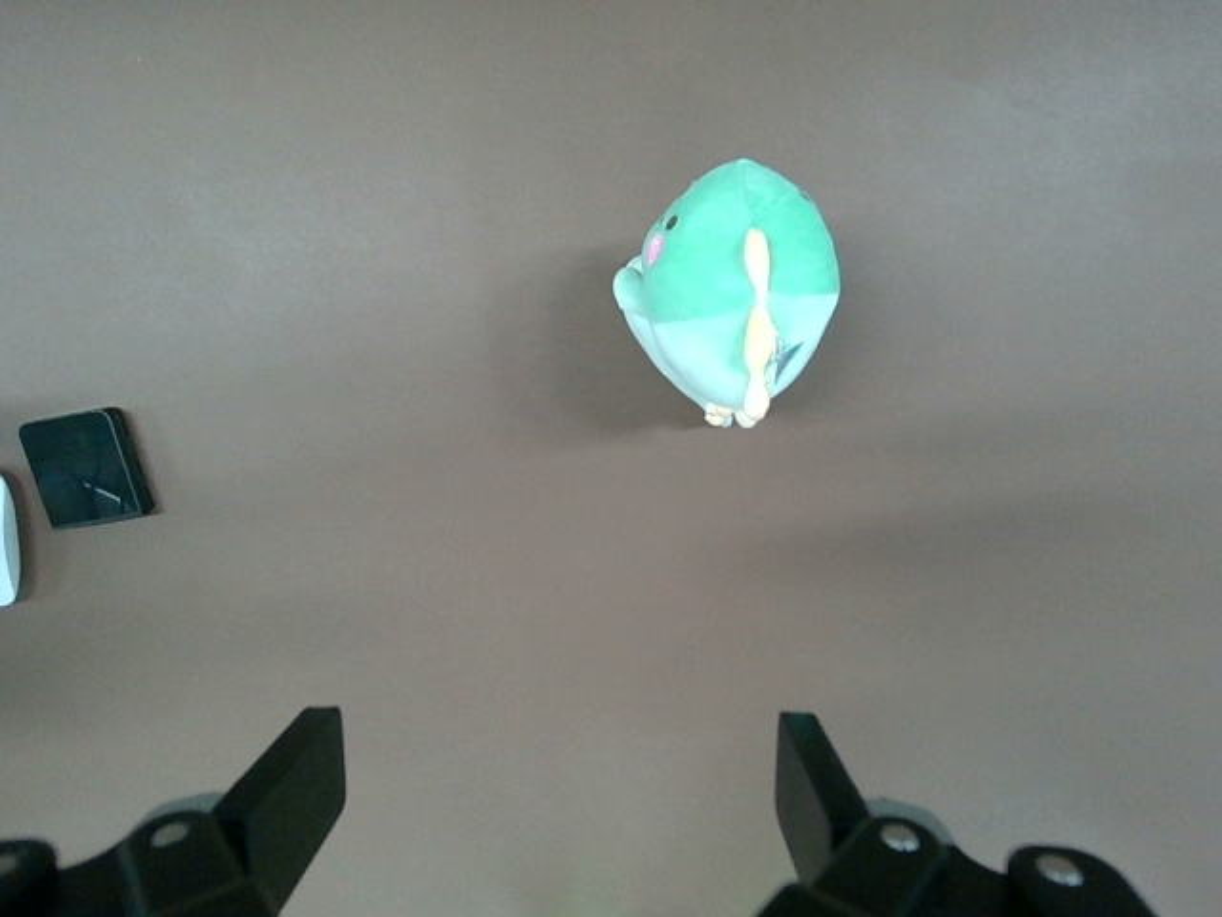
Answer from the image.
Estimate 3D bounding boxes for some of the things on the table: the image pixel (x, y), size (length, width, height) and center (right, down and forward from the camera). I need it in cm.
teal plush toy: [734, 289], [12.4, 11.1, 18.2], [7.1, -9.4, 44.8] cm

